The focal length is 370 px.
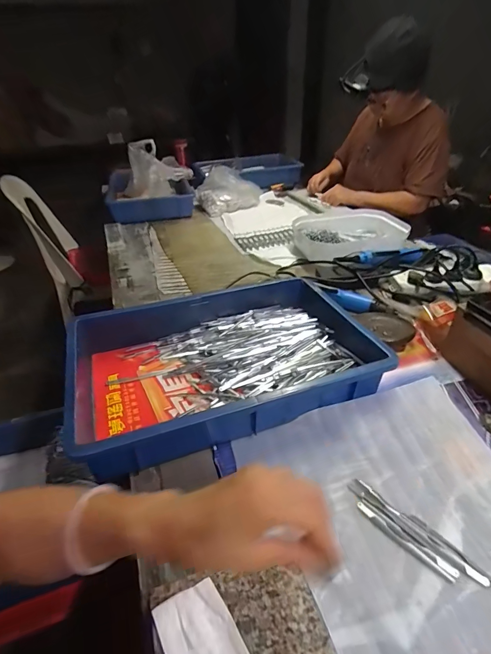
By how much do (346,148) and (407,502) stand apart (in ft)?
4.62

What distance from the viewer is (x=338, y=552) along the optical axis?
25.5 cm

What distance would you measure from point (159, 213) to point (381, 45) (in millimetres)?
831

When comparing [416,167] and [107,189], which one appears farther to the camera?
[107,189]

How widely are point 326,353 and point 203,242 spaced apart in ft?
2.09

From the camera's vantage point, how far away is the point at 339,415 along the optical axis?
50.5 cm

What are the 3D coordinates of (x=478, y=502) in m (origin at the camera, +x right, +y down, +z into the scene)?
(0.261, 0.196, 0.408)

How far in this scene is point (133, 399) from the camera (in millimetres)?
543

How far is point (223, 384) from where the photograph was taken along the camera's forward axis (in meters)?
0.54

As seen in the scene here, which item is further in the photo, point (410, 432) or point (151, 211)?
point (151, 211)

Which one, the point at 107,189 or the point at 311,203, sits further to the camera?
the point at 107,189

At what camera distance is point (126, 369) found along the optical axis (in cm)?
59.9

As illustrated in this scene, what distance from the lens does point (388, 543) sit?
14.85 inches

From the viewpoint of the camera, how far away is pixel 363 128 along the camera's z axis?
136.0 cm

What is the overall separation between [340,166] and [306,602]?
5.014 ft

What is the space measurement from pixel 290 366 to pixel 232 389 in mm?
99

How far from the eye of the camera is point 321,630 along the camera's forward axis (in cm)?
29.4

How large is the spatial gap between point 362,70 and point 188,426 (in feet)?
4.02

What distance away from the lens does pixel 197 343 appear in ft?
2.10

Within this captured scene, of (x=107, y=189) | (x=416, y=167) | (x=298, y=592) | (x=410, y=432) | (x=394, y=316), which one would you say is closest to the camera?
(x=298, y=592)

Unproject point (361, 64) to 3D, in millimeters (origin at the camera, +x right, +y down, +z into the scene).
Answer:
(353, -804, 1117)

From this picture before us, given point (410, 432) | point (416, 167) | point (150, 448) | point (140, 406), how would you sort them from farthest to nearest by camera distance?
1. point (416, 167)
2. point (140, 406)
3. point (410, 432)
4. point (150, 448)

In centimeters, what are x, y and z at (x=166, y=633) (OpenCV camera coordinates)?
(-6.2, 24.2, 28.8)
